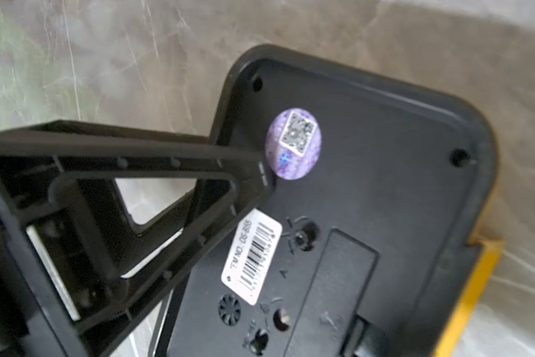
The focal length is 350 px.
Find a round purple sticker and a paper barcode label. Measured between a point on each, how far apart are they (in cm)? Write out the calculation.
Round purple sticker: at (295, 132), depth ≈ 11.9 cm
Paper barcode label: at (257, 233), depth ≈ 12.7 cm
Offset across the image ≈ 3.5 cm
Depth offset = 12.7 - 11.9 = 0.8 cm
Straight-line distance = √(offset across the image² + depth offset²) = √(3.5² + 0.8²) = 3.6 cm
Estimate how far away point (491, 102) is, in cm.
12.4
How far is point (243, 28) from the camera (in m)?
0.183
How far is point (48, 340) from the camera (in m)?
0.097
